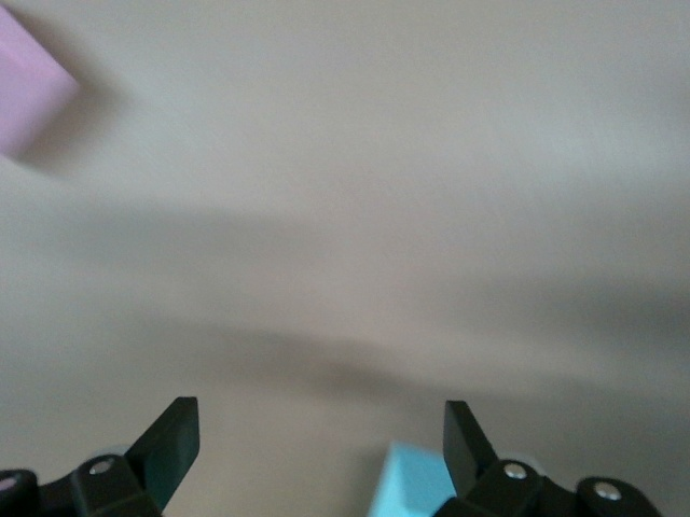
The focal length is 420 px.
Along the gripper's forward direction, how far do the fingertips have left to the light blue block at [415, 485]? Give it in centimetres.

~4.6 cm

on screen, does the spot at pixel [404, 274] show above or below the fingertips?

Above

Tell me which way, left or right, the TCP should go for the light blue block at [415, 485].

Right

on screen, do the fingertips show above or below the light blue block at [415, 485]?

Above

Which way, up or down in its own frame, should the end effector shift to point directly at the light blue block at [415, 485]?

Down

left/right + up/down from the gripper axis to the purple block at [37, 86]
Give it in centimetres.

15.4 cm to the left / 15.0 cm up

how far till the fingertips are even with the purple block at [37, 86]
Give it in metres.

~0.068 m

